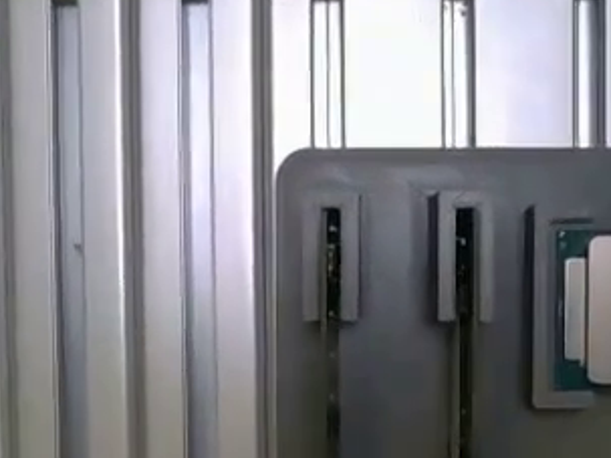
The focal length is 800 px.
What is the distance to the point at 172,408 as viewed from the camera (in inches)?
9.55

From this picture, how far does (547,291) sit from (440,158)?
0.050 m

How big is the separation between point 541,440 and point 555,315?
39mm

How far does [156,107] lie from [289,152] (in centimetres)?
4.3

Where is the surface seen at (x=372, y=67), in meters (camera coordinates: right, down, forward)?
(0.020, -0.048, 0.246)

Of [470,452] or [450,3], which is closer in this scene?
[470,452]

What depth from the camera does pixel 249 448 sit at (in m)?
0.240

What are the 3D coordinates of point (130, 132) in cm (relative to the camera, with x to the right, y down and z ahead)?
(-5.4, -2.9, 24.9)

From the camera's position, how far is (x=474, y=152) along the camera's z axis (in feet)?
0.774

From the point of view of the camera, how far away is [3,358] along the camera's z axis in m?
0.246

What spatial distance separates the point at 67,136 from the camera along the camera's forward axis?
252 mm

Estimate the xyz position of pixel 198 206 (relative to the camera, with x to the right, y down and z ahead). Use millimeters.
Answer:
(-33, -6, 247)

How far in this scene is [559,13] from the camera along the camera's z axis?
9.64 inches

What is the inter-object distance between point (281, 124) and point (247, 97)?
0.013m

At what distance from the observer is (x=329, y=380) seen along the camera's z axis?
23.2cm

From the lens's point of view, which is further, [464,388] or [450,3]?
[450,3]

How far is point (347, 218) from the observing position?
0.213 m

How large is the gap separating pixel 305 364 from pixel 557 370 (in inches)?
2.86

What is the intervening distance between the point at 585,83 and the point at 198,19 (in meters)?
0.120

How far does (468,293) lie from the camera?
21.2 centimetres

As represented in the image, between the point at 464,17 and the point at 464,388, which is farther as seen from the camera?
the point at 464,17
